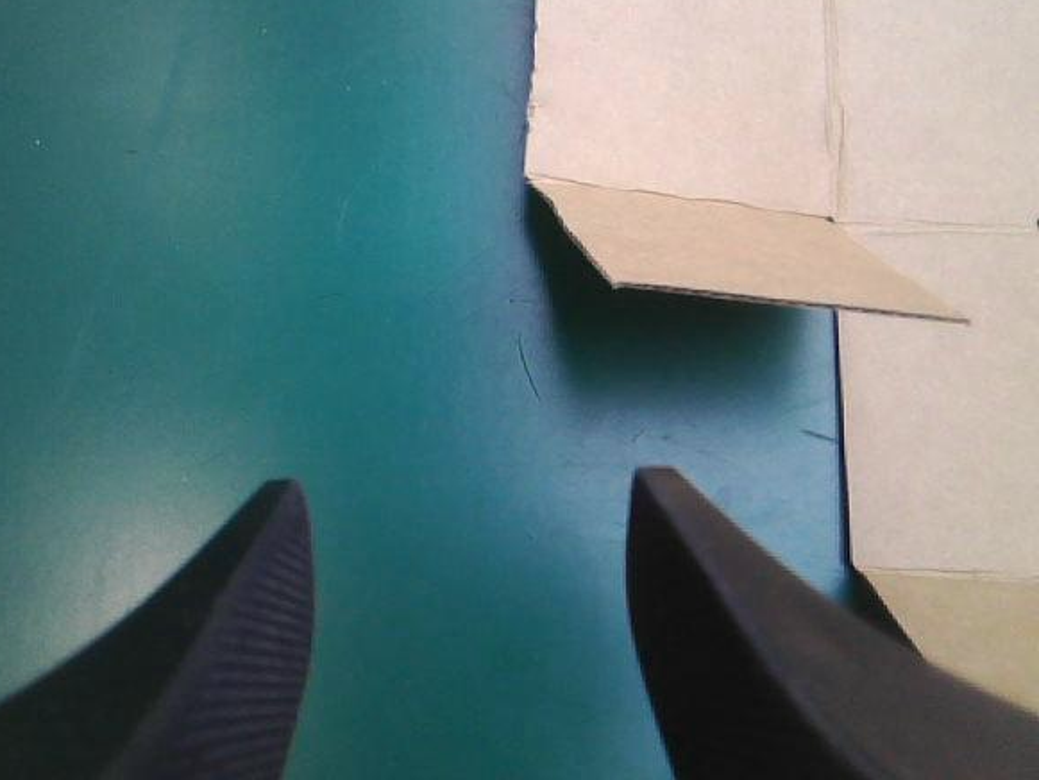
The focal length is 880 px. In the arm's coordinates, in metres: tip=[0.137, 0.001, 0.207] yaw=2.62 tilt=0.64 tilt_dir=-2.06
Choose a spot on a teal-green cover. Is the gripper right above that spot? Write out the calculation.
Teal-green cover: pixel (217, 192)
Spot straight below the gripper: (479, 547)
Offset right in the picture ≈ -0.085 m
Offset up in the picture ≈ 0.117 m
Picture right, in the arm's axes = (cos(yaw), sin(yaw)) = (cos(2.62), sin(2.62)) = (-0.867, 0.498)
Picture up, in the arm's axes = (-sin(yaw), cos(yaw)) = (-0.498, -0.867)
Move = offset right × picture right + offset up × picture up = -0.085 × (-0.867, 0.498) + 0.117 × (-0.498, -0.867) = (0.015, -0.144) m
Goal = tip + move = (0.137, 0.001) + (0.015, -0.144) = (0.152, -0.143) m
Distance to move = √(0.015² + (-0.144)²) = 0.145 m
Lined up (within 0.02 m)? 0.145 ≥ 0.02, so no
